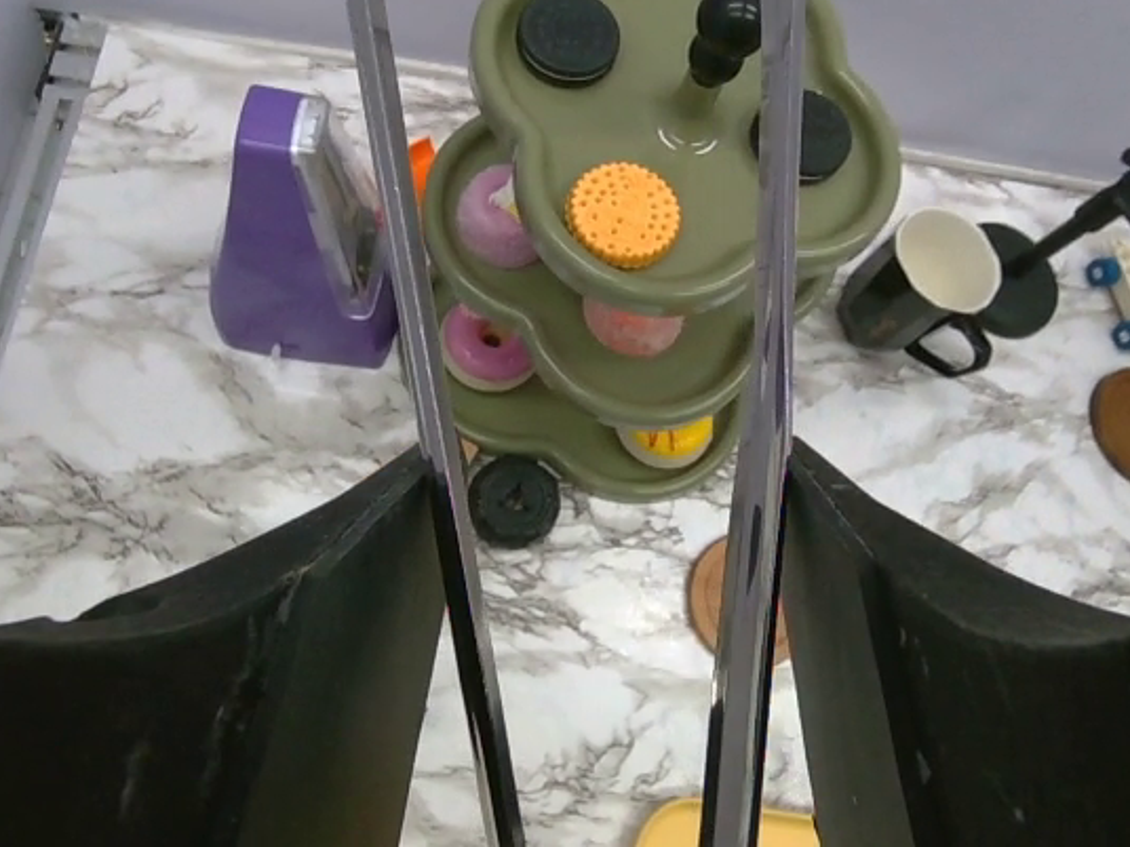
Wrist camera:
Operator: Hey, how wide's the orange biscuit at <625, 215> (m)? Reply in plain English.
Robot: The estimated width of the orange biscuit at <625, 215> is 0.048 meters.
Operator: The doughnut at <492, 230> or the orange biscuit at <625, 215>, farther from camera? Reply in plain English.
Robot: As for the doughnut at <492, 230> and the orange biscuit at <625, 215>, the farther away is the doughnut.
